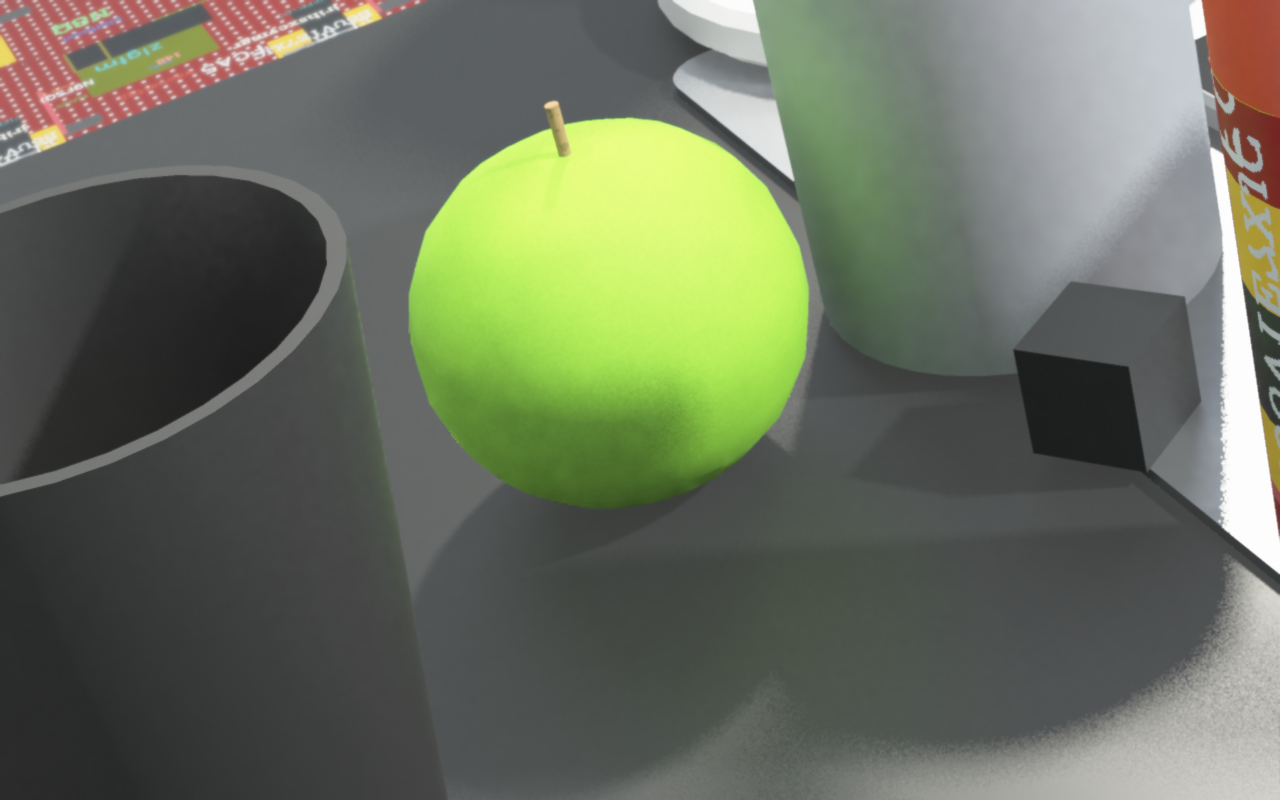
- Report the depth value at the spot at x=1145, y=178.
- 560 millimetres
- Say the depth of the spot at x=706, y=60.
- 715 millimetres
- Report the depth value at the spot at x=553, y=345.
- 529 millimetres
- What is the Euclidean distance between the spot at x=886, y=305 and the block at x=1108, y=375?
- 61 millimetres
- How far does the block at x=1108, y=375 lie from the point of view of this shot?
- 529 millimetres
